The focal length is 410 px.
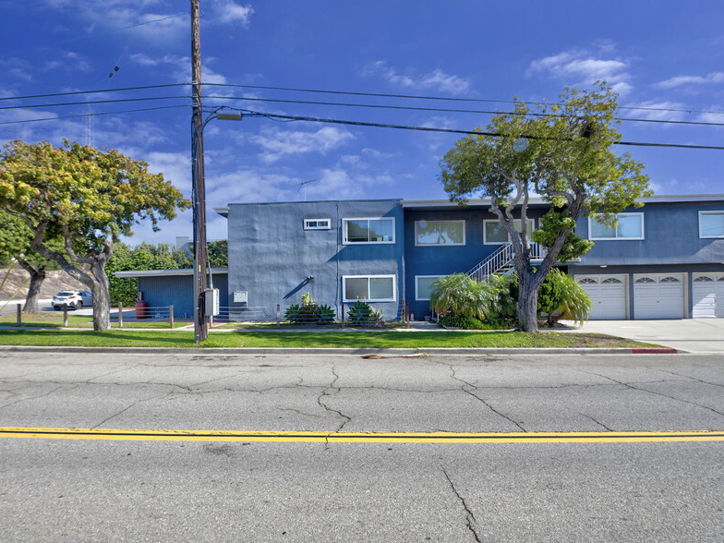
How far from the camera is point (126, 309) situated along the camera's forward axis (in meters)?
29.3

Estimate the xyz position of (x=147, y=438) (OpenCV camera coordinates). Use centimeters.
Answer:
(-241, 188, 466)

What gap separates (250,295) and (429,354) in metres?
11.5

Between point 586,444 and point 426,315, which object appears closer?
point 586,444

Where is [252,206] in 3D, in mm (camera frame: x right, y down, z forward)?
(-5335, -3198, 20102)

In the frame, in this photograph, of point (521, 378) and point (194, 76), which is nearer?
point (521, 378)

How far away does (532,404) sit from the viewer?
583 centimetres

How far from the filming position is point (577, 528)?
279 cm

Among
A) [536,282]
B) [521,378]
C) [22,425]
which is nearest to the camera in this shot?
[22,425]

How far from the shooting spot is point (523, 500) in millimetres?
3192

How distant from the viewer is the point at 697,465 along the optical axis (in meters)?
3.74

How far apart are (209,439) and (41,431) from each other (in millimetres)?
2083

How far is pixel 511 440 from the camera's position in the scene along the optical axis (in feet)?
14.6

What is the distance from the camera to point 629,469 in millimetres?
3698

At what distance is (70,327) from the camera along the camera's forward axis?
1665 cm

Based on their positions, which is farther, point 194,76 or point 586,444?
point 194,76

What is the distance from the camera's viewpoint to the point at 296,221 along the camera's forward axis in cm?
1982

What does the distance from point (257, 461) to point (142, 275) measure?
21386 millimetres

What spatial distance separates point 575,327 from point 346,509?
52.7 feet

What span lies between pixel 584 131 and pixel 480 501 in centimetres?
1205

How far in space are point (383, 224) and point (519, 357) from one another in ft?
35.0

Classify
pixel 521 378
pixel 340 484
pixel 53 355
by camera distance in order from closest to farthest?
1. pixel 340 484
2. pixel 521 378
3. pixel 53 355

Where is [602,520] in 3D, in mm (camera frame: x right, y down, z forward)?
(1755, 1812, 2897)
